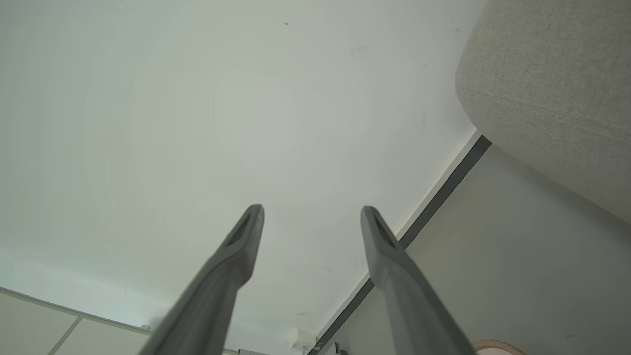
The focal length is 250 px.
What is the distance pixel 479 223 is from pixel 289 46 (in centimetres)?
62.0

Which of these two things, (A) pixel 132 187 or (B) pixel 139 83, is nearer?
(B) pixel 139 83

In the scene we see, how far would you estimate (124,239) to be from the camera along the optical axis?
0.777 meters

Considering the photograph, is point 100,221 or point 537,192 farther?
point 100,221

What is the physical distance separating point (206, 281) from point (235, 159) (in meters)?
0.631

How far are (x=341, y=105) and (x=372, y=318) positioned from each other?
2.387ft

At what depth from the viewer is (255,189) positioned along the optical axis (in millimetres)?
709

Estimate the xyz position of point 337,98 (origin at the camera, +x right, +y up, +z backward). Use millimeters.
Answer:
(52, 190, -605)

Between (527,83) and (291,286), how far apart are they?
0.871 meters

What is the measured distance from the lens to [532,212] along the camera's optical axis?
1.632 feet

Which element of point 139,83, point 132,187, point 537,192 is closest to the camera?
point 537,192

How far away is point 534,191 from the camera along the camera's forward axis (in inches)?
20.11

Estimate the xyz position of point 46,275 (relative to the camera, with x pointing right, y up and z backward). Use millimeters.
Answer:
(-1015, -366, -842)

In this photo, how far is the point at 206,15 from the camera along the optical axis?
52.5cm

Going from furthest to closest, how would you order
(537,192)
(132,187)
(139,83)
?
(132,187), (139,83), (537,192)

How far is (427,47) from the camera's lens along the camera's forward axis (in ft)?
1.844

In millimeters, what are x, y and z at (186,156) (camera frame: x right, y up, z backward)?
(-345, 57, -659)

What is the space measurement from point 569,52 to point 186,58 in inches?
24.96

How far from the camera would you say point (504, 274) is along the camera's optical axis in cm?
49.8

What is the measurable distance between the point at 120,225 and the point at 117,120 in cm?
34.7

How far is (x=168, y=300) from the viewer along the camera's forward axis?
2.960ft

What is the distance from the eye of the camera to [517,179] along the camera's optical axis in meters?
0.558
